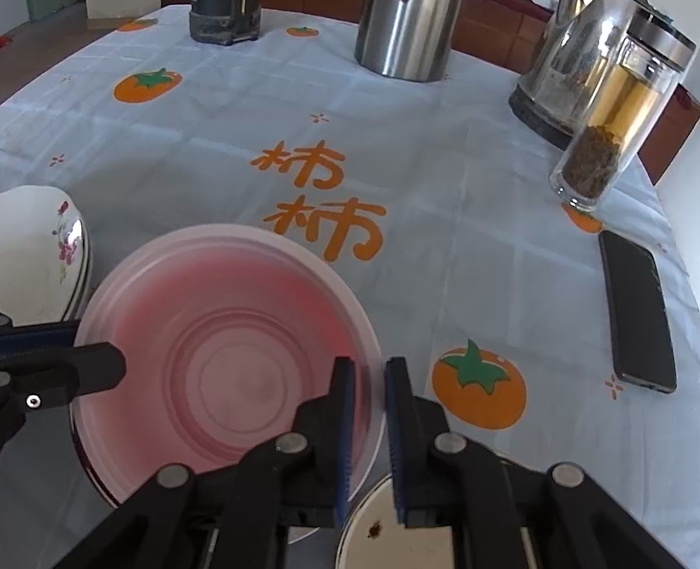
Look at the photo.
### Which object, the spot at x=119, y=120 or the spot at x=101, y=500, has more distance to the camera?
spot at x=119, y=120

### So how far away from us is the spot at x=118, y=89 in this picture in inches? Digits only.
14.7

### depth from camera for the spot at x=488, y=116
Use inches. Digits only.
16.7

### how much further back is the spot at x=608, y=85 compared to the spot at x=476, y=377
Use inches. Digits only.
1.6

